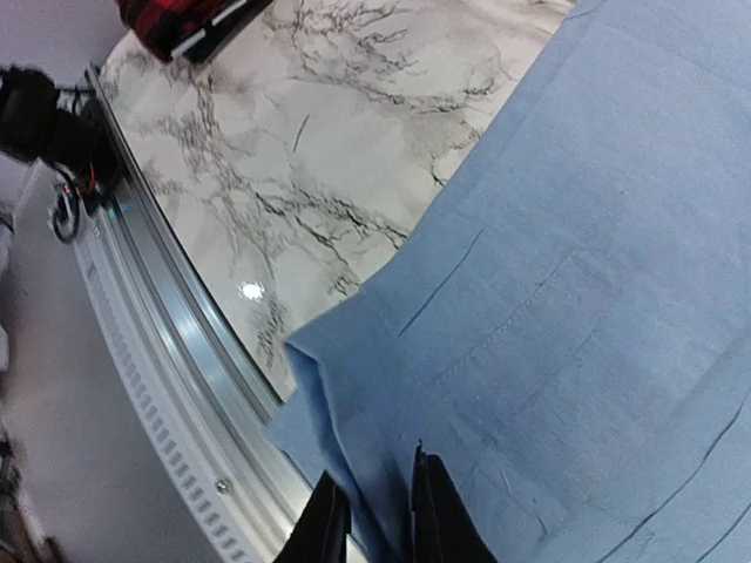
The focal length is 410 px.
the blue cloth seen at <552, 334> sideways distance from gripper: 8 cm right
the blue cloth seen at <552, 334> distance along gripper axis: 8 cm
